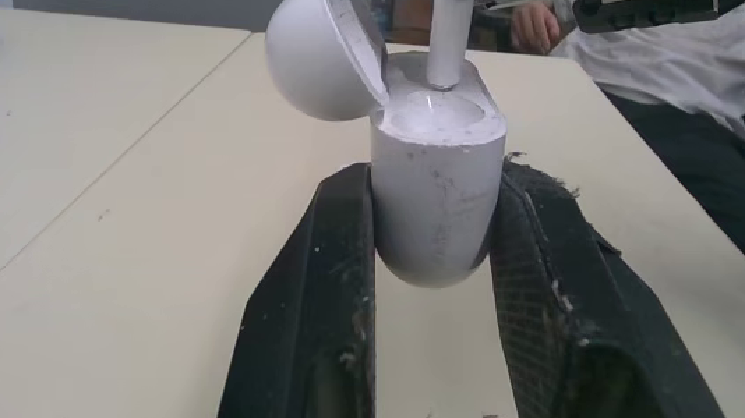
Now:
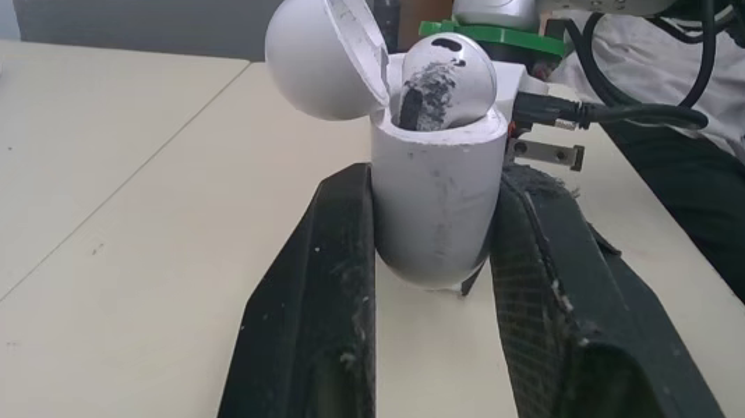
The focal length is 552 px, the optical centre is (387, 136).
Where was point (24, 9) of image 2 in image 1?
out of view
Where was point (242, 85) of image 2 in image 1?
[242, 57]
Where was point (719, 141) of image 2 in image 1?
[719, 118]
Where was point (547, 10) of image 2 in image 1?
moved
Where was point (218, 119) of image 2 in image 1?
[220, 87]
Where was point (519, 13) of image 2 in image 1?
moved
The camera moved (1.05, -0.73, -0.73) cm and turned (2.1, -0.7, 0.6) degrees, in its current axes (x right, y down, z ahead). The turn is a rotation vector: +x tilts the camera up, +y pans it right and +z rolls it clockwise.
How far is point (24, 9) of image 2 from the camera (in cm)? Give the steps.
Match in image 1: out of view, so can't triangulate
Depth ≈ 74.2 cm
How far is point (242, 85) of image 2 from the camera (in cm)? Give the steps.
Match in image 1: (242, 57)
Lens distortion: small
Without the rotation = (242, 57) rotated by (-2.1, 0.7, -0.6) degrees = (249, 79)
Shift in x = 249 - 242 = 7 px, too small to triangulate
Depth ≈ 53.5 cm
